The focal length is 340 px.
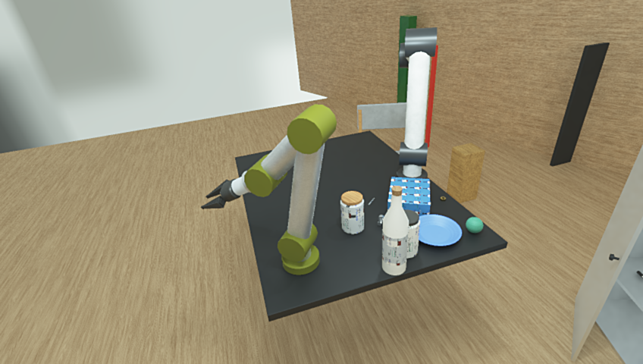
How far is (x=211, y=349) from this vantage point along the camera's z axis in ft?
6.003

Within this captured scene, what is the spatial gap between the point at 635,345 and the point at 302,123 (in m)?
2.019

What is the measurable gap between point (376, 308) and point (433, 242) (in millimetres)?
953

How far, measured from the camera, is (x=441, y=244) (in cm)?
115.0

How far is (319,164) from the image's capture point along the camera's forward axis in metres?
0.919

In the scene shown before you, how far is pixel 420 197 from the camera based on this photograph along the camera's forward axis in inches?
52.34

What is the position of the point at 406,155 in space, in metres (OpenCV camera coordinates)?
(0.365, -0.116, 1.461)

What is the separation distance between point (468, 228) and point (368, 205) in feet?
1.299

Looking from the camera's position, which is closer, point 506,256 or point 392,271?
point 392,271

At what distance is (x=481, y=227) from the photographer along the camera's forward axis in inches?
46.80

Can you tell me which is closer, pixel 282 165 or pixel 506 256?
pixel 282 165

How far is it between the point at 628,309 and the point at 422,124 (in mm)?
1591

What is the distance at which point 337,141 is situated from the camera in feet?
6.589

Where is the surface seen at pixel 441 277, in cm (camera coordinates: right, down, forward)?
(76.0, 60.2, 213.9)

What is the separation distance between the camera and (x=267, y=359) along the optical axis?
1760mm

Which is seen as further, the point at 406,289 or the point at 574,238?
the point at 574,238

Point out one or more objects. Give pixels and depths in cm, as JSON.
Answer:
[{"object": "box", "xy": [413, 194], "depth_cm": 135.1}, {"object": "jar", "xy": [352, 212], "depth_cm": 120.9}, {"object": "ball", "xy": [474, 224], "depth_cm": 118.6}, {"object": "bottle", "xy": [395, 235], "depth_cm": 99.4}]

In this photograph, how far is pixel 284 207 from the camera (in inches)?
57.23
